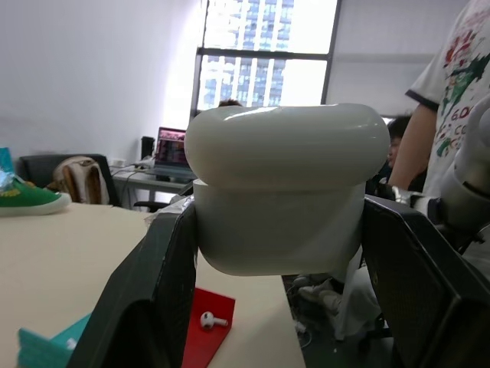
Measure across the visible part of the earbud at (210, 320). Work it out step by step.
Physical size ≈ 3.0 cm
Endpoints: (200, 320), (227, 320)
Apparent size = 227 - 200 = 27 px
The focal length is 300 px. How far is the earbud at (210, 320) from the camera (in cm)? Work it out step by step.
Distance from the camera = focal length * physical size / apparent size = 300 * 3.0 / 27 = 33.3 cm
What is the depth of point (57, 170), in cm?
102.0
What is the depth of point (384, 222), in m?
0.080
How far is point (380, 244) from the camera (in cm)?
8.2
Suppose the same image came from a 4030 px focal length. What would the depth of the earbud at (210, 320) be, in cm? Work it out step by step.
Distance from the camera = focal length * physical size / apparent size = 4030 * 3.0 / 27 = 447.8 cm
